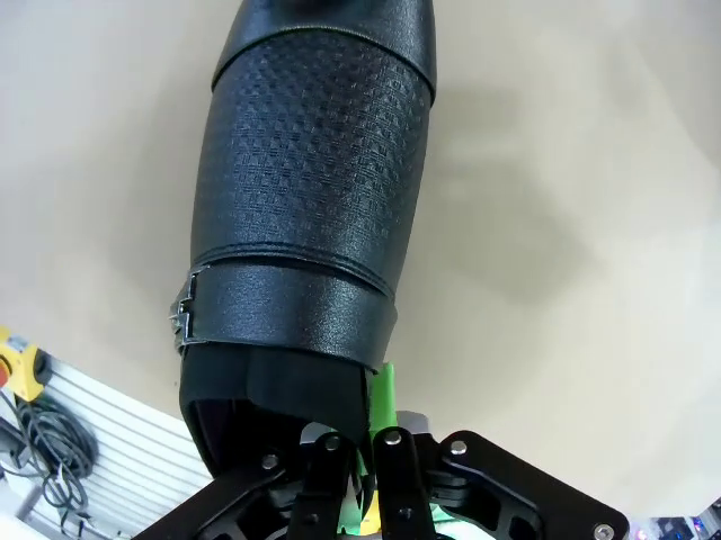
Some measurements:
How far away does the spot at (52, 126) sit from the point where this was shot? ~6.5 inches
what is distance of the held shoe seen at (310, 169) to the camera ~4.0 inches
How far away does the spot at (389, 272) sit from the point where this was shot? ~4.5 inches
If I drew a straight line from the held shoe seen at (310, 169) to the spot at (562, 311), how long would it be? ~6.6 inches
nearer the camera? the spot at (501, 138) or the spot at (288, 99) The spot at (288, 99)
